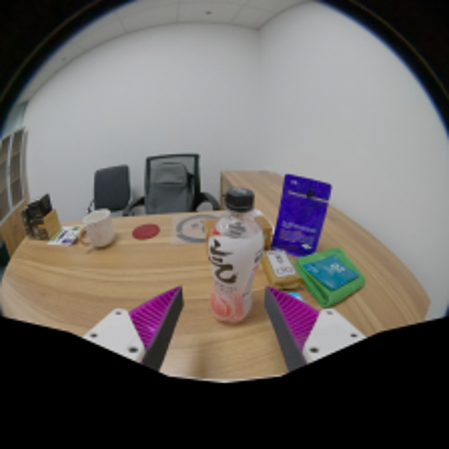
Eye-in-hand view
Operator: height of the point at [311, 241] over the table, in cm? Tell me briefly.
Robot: Its height is 4.7 cm.
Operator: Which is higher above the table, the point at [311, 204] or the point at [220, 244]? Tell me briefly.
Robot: The point at [220, 244] is higher.
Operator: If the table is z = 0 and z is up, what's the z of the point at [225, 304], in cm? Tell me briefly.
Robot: It's 5.8 cm up.
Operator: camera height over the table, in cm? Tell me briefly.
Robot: The camera is at 26.3 cm.
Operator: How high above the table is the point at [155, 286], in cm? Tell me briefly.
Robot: Its height is 0.0 cm.
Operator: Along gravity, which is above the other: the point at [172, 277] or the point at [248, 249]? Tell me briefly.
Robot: It's the point at [248, 249].
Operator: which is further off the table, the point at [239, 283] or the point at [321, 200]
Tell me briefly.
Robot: It's the point at [321, 200].
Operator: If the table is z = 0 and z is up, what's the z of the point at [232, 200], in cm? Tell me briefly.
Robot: It's 20.3 cm up.
